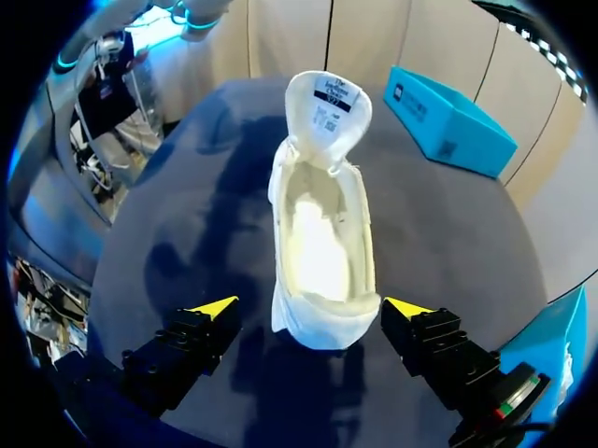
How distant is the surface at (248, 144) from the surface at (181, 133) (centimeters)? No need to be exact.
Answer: 23 cm
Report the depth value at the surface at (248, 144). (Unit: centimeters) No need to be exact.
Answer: 34 cm
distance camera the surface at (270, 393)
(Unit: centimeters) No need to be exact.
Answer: 14 cm
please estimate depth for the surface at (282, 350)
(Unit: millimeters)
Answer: 171 mm
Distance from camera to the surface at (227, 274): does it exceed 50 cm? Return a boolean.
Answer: False
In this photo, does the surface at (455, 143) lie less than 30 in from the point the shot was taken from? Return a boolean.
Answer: True
